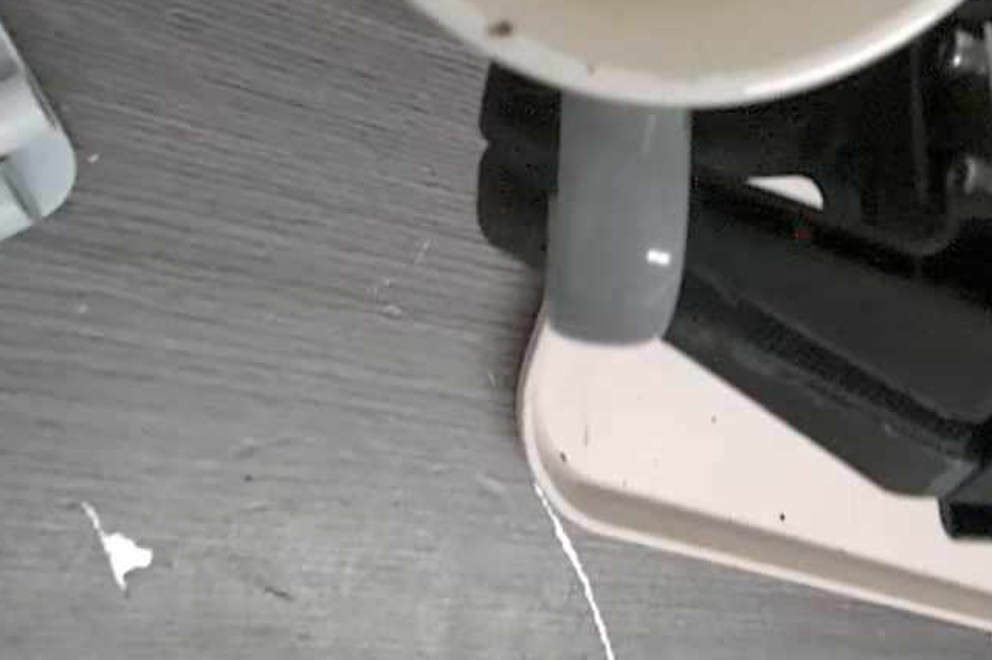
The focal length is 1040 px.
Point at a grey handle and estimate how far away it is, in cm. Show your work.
Pixel: (628, 152)
Endpoints: (549, 214), (686, 230)
Size in the image = sqrt((686 - 549)^2 + (230 - 214)^2) = 138 px
Actual size: about 1.5 cm
Depth = focal length * actual size / size in the image = 1040 * 1.5 / 138 = 11.3 cm
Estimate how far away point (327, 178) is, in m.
0.244
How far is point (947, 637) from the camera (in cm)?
34.6
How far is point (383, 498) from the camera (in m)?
0.257
